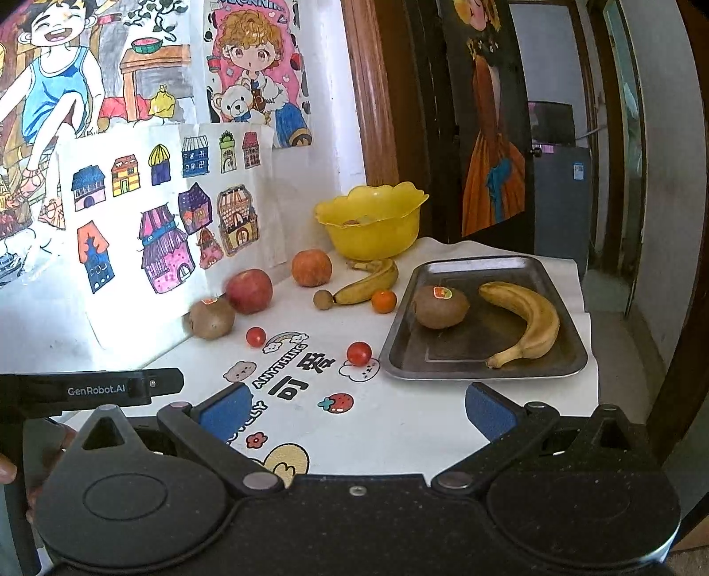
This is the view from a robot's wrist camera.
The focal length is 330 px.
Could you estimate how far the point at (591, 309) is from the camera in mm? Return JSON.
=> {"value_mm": 1486}
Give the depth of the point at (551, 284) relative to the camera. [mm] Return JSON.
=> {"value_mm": 388}
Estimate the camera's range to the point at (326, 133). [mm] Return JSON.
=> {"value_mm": 659}
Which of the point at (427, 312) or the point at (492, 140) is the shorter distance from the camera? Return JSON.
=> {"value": "point at (427, 312)"}
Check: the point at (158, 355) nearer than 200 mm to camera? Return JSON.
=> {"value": false}
